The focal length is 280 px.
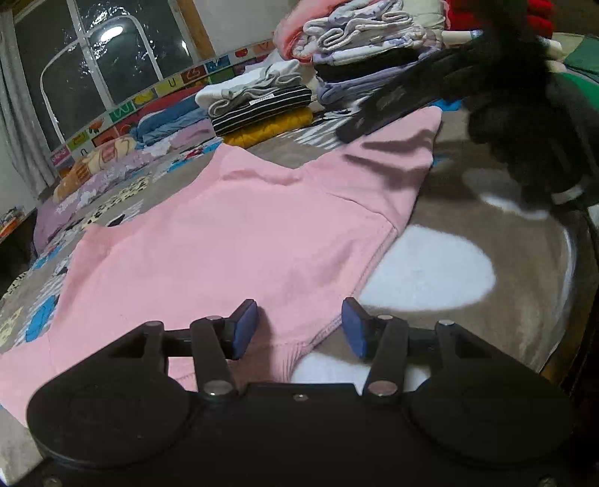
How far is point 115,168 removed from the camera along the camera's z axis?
109.7 centimetres

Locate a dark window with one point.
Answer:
(105, 64)

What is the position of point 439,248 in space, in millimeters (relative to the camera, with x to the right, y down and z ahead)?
(84, 5, 155)

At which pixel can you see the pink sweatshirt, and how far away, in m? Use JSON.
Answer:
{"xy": [240, 240], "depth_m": 0.229}

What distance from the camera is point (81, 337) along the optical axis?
0.188 m

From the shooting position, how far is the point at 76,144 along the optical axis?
49.14 inches

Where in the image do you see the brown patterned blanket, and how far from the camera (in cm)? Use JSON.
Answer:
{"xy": [524, 285], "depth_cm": 11.3}

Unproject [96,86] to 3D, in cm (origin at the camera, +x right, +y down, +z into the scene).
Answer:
(-130.9, -98.5, 120.8)

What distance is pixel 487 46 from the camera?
0.352ft

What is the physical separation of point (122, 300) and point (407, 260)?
23.9cm

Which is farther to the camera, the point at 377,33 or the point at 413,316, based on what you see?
the point at 377,33

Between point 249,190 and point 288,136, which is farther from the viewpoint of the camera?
point 288,136

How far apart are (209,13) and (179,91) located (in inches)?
24.02

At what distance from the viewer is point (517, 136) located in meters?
0.127

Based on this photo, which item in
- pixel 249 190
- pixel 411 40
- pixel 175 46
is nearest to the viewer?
pixel 249 190

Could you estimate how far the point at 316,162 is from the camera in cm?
27.8

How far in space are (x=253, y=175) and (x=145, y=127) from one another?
116.8 cm

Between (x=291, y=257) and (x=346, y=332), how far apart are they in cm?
7.6

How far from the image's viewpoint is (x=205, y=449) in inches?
1.59

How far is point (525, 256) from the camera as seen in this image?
0.126 metres
